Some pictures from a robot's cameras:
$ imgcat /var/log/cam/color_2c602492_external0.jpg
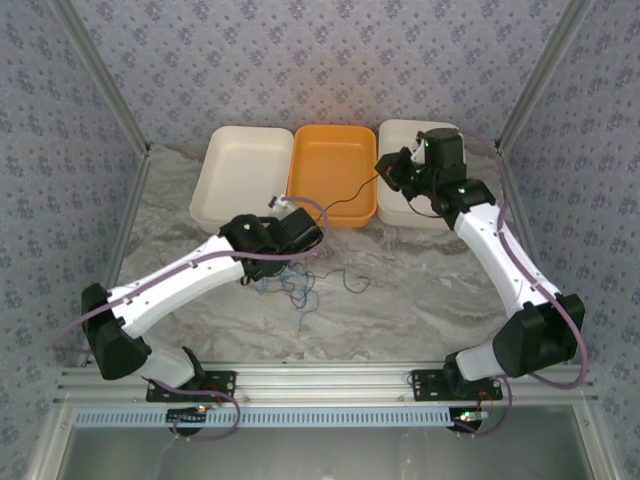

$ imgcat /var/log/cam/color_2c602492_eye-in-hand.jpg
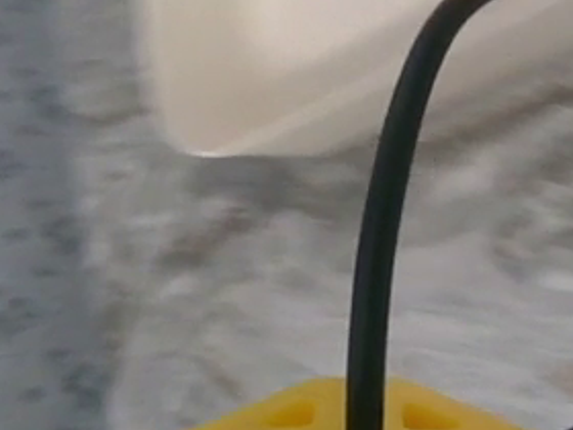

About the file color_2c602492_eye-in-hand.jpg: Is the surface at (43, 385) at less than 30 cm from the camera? Nope
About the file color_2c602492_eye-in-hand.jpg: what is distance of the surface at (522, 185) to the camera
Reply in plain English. The depth is 33.6 cm.
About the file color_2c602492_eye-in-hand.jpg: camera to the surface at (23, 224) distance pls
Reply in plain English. 61.9 cm, roughly.
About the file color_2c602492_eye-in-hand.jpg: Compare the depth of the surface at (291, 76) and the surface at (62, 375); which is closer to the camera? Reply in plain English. The surface at (291, 76) is closer to the camera.
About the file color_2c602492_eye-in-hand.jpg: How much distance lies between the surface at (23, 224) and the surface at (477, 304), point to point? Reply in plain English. I'd say 38.9 cm.
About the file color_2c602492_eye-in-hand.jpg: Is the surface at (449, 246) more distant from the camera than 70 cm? Nope
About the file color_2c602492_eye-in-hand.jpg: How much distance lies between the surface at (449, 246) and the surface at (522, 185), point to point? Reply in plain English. Somewhere around 4.5 cm.
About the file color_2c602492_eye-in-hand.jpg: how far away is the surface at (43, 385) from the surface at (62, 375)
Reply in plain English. Around 1.6 cm, point to point.
